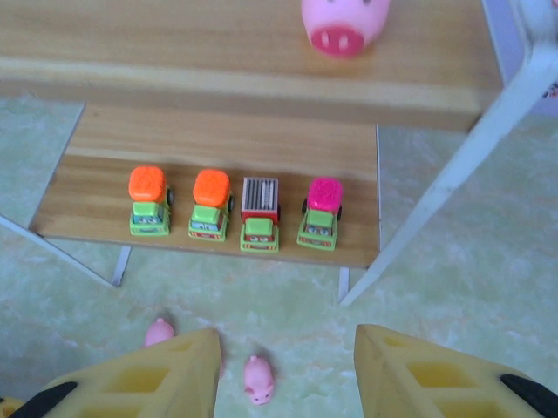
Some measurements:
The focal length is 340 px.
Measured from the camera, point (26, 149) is 508 millimeters away.
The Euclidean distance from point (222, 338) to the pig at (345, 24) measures 364 millimeters.
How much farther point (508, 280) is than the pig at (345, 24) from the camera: 315 millimeters.
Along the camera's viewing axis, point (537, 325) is 403 millimeters out.
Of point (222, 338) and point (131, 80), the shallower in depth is point (131, 80).
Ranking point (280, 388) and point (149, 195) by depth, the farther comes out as point (280, 388).
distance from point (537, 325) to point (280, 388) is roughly 316 millimeters
